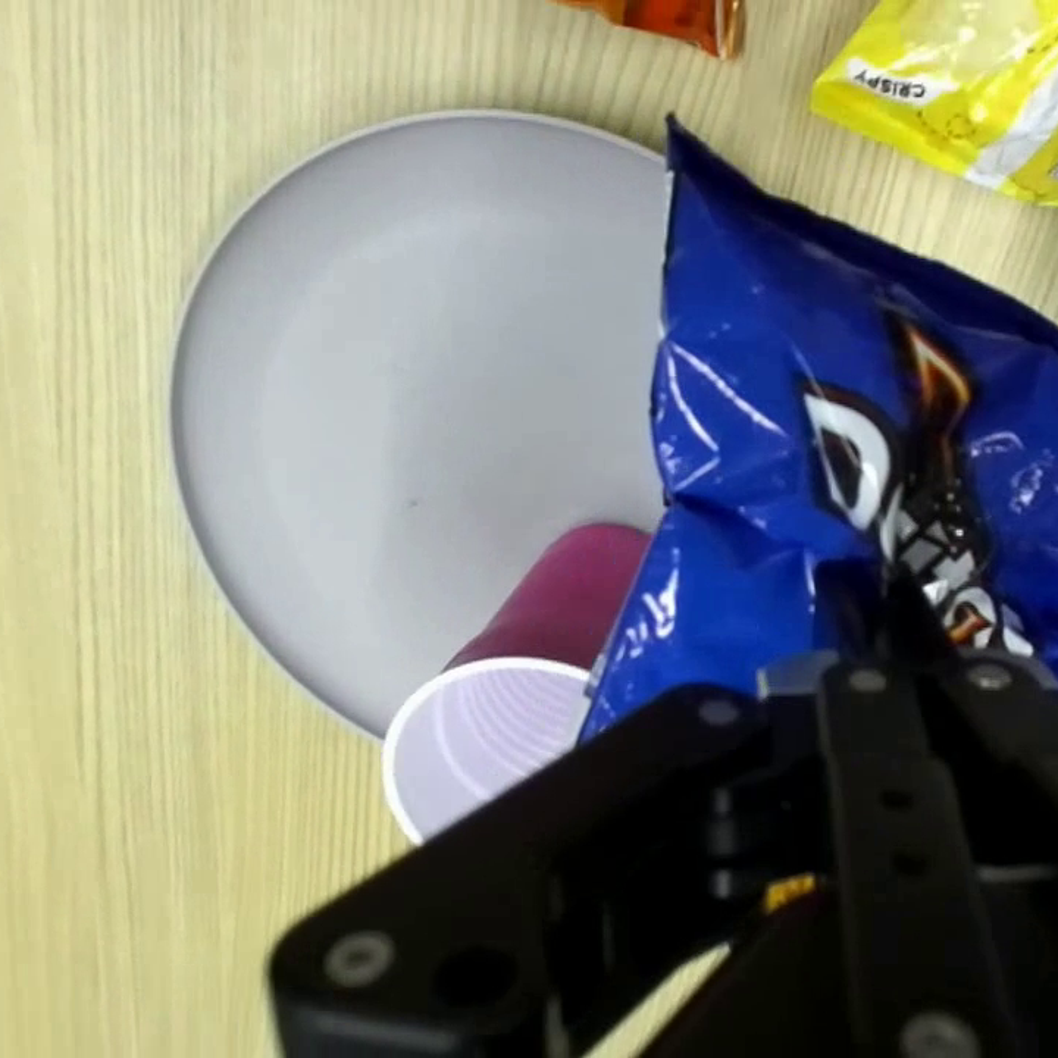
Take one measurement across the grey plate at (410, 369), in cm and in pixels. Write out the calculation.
True size ≈ 16.0 cm
Edge pixels: (285, 174), (560, 532)
Apparent size = √((560 − 285)² + (532 − 174)²) = 451 px
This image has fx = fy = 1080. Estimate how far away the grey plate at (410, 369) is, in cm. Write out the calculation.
Distance from the camera = focal length × true size ÷ apparent size = 1080 × 16.0 ÷ 451 = 38.3 cm
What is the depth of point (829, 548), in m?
0.156
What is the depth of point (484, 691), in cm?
32.7
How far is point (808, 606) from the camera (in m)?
0.157
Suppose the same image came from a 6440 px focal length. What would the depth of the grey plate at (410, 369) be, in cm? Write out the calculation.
Distance from the camera = focal length × true size ÷ apparent size = 6440 × 16.0 ÷ 451 = 228.5 cm
